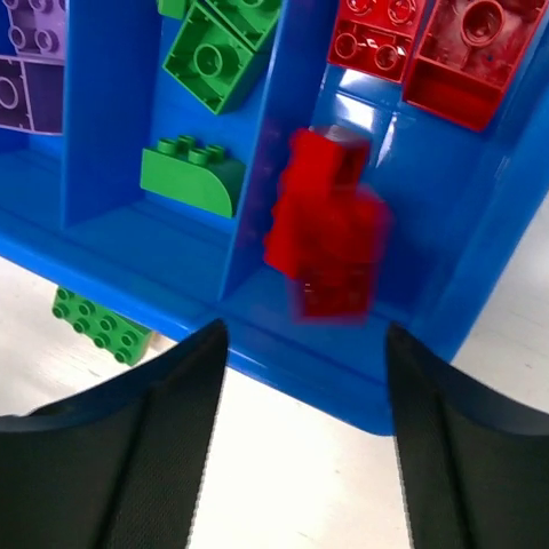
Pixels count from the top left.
Getting the red plastic brick @ (475, 42) to the red lego @ (375, 31) means moving it which way on screen, right or left?
(A) left
(B) right
-> A
Which side of the green brick @ (116, 334) is the red lego @ (375, 31) on in the image, left or right?
(A) left
(B) right
-> B
would the red lego @ (375, 31) travel farther from the camera or closer to it on its way to the green brick @ (116, 334)?
(A) farther
(B) closer
-> A
Would the fingertips go beyond being level with the red plastic brick @ (475, 42) if the gripper moved 6 in the way it points?
(A) No
(B) Yes
-> B
